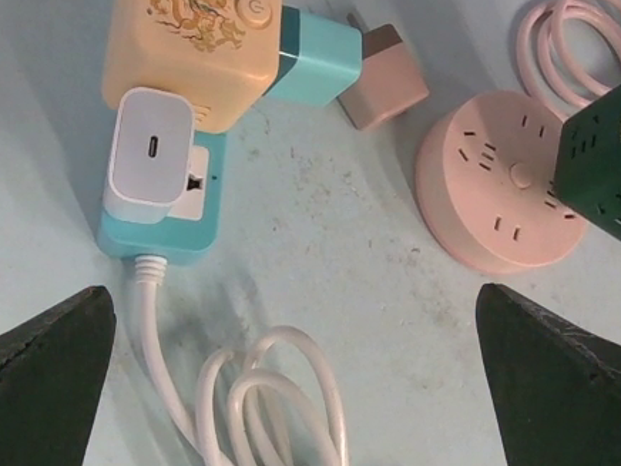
**Question:** If the image's left-right axis were kept as is, which side of the white charger would the teal block at [319, 42] be on: left or right?
**Answer:** right

**Question:** In top-left-origin pixel coordinates, is the y of the teal block at [319, 42] minus the y of the white charger positive or negative?
**Answer:** negative

**Question:** Is the right half of the image free of the white charger?
**Answer:** yes

**Question:** In OpenGL-style texture coordinates with v = 0 at the bottom of the image, which has the greater v, the white charger or the teal block at [319, 42]?
**Answer:** the teal block

